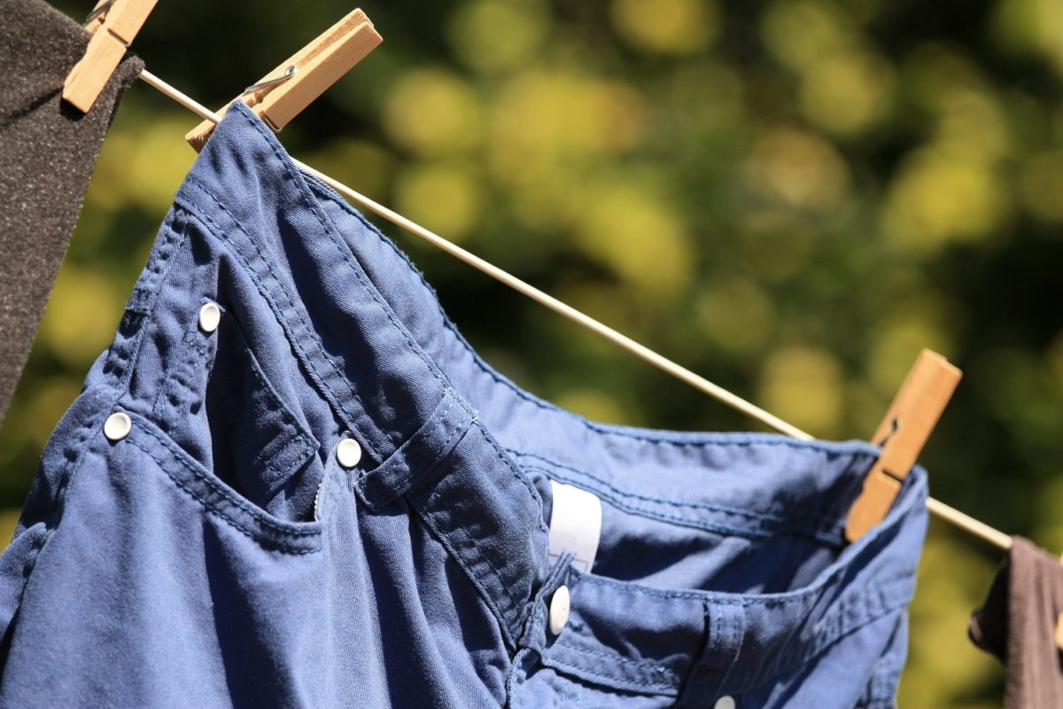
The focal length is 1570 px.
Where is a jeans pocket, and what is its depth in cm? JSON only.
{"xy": [240, 423], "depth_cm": 50.1}
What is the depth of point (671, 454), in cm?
61.9
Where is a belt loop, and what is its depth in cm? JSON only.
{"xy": [416, 453], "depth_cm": 51.5}
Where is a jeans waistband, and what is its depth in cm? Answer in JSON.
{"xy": [516, 437], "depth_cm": 57.7}
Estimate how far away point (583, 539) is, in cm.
56.6
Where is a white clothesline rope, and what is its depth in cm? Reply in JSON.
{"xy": [585, 318], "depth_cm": 58.5}
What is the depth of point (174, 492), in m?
0.481
